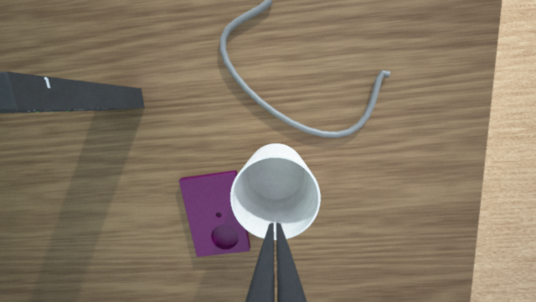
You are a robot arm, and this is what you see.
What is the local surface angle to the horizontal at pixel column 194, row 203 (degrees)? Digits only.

0

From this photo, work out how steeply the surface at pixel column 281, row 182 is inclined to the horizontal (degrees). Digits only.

0

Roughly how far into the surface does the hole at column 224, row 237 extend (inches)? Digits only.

0.3

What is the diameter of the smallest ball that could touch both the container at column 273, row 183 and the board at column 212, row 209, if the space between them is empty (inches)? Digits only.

0.4

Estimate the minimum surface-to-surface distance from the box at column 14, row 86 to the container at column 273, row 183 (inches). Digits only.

4.7

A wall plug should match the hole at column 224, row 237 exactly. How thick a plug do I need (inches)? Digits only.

1.2

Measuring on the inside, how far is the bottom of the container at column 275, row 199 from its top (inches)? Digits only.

2.6

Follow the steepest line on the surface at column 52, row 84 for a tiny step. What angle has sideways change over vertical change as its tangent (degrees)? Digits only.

0

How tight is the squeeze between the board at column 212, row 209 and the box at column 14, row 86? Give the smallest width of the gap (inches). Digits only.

3.3

